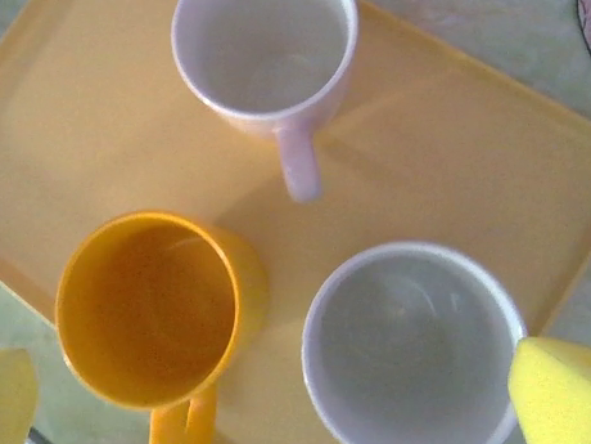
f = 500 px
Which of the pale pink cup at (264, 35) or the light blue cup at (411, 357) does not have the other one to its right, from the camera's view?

the light blue cup

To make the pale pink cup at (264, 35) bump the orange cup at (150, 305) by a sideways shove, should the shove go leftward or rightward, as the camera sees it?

leftward

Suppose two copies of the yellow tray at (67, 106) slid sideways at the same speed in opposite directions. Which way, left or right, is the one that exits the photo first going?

left

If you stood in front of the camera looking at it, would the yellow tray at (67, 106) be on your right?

yes

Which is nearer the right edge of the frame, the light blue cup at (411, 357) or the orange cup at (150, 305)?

the light blue cup

